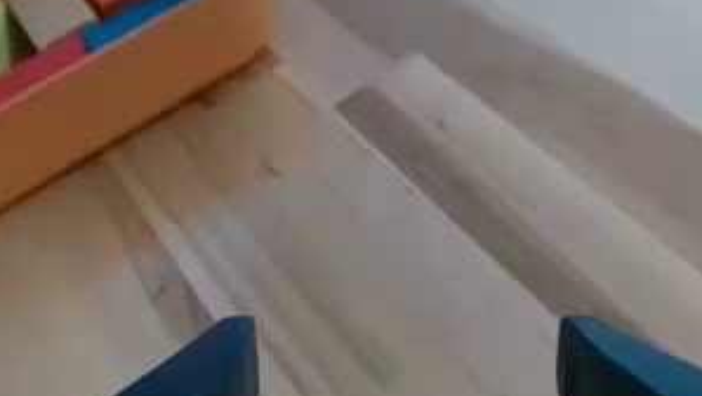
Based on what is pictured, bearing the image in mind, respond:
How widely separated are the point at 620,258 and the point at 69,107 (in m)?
0.21

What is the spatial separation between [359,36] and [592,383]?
27.0cm

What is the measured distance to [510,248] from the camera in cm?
26.0

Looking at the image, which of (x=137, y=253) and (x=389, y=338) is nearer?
(x=389, y=338)

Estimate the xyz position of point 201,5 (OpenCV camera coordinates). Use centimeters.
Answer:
(-5.9, -7.5, 30.2)

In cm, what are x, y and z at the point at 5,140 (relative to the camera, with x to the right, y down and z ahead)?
(-13.3, -2.2, 29.6)

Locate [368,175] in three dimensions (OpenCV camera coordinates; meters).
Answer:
(0.007, -0.008, 0.293)

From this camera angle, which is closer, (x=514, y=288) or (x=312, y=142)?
(x=514, y=288)

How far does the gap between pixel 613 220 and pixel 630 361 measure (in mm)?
179

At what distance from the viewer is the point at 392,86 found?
320 millimetres

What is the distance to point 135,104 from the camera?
320 millimetres

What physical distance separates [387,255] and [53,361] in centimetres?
12.5

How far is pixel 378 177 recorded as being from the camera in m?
0.29

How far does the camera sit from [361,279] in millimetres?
265

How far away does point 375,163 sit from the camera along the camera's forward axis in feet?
0.97

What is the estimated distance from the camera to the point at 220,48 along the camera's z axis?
324mm

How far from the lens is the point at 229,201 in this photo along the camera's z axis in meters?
0.30

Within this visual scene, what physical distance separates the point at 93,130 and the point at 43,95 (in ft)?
0.10

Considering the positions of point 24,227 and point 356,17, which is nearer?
point 24,227

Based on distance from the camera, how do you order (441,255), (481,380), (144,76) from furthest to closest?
(144,76) > (441,255) > (481,380)

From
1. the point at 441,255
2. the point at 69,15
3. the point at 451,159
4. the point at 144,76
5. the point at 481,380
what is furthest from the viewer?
the point at 69,15

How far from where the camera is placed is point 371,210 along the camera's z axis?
28.2 cm

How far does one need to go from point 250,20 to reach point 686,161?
18.0 centimetres
